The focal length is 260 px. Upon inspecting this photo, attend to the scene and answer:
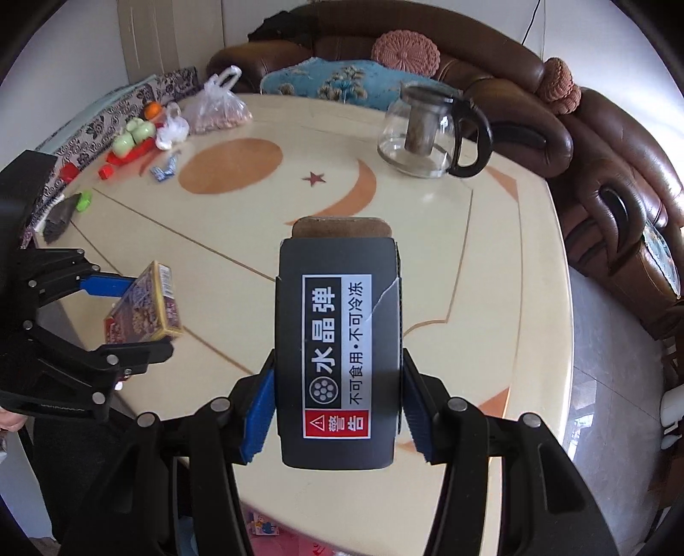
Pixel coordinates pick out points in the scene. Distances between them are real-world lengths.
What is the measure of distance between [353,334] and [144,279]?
15.4 cm

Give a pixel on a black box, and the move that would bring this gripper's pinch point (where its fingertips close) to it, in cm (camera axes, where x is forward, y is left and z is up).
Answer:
(338, 342), offset (-2.9, 0.1, 1.6)

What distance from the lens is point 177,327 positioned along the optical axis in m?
0.14

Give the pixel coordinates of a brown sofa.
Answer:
[597, 163]

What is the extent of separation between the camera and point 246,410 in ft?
0.25

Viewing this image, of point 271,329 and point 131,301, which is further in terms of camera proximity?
point 271,329

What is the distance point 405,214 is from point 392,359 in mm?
292

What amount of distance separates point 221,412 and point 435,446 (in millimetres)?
67

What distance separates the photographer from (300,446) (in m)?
0.09

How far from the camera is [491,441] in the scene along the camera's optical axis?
64 mm

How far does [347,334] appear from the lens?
0.328ft

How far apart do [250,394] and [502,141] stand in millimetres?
1086

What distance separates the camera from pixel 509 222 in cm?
36.3

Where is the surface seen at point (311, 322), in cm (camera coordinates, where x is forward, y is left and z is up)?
(10.1, 1.0, -1.3)

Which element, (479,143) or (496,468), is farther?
(479,143)

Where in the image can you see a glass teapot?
(426, 133)

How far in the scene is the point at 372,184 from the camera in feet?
1.26

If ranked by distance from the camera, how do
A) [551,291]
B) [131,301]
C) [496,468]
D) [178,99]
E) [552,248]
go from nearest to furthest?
[131,301] < [496,468] < [551,291] < [552,248] < [178,99]

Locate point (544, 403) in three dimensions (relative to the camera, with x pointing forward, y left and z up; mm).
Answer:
(215, -241, -133)

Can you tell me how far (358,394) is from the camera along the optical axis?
0.317 ft
